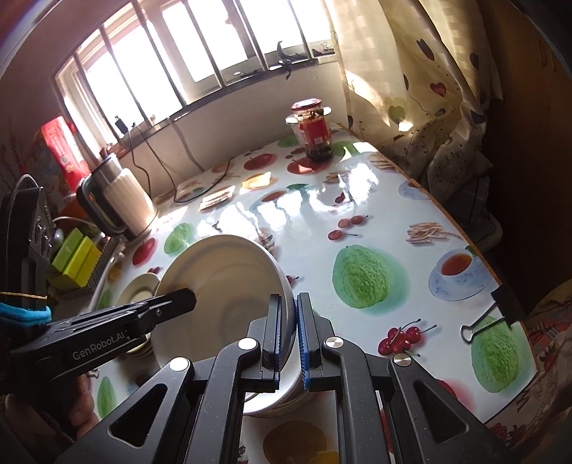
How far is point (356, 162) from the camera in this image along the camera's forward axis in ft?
1.381

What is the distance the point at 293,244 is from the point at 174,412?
29.0 cm

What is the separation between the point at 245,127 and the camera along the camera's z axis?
24.36 inches

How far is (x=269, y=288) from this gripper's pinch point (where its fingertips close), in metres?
0.022

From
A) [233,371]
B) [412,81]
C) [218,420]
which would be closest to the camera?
[218,420]

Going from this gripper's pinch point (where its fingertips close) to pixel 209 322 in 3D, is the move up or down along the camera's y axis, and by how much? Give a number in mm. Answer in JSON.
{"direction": "down", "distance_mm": 26}

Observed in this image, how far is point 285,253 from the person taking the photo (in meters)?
0.319

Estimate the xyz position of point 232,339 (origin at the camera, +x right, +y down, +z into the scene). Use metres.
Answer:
(-0.042, 0.076, 0.156)

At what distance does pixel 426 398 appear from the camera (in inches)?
1.76

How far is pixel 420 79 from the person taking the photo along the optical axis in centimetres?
39.1

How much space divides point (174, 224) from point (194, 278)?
0.396 m

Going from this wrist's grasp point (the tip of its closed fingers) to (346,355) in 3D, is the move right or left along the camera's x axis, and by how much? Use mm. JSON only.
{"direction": "right", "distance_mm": 20}

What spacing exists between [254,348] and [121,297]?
0.398 meters

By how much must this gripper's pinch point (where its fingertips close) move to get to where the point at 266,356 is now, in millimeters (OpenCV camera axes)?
(-8, 5, -57)

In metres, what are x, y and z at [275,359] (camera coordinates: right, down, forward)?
(-0.004, 0.042, 0.071)

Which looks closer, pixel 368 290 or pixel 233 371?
pixel 233 371

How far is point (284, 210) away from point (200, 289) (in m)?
0.254

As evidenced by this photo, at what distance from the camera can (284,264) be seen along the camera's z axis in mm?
305

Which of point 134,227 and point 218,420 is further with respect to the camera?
point 134,227

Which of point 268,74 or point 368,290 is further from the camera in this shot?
point 268,74

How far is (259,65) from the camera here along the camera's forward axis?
1.702 ft

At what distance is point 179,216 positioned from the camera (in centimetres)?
50.8

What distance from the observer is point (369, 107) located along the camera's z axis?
48.2cm

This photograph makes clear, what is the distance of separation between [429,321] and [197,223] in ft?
1.493

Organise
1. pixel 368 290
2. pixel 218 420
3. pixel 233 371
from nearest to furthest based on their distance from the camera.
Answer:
1. pixel 218 420
2. pixel 233 371
3. pixel 368 290

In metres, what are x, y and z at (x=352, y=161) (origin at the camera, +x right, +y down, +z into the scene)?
(0.141, -0.172, 0.429)

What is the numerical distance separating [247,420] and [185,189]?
0.630 meters
